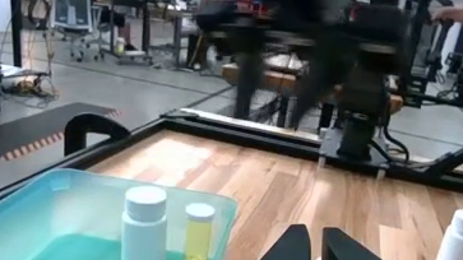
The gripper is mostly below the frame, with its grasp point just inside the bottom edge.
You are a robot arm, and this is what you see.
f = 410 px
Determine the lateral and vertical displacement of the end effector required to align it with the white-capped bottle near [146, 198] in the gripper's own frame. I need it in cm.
13.2 left, 8.8 down
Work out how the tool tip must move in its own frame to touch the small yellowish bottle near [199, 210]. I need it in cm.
8.6 left, 10.4 down, 25.1 forward
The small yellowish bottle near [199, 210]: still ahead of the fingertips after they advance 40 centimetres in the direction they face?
No.
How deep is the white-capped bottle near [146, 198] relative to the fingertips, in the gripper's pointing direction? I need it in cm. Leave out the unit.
24.4
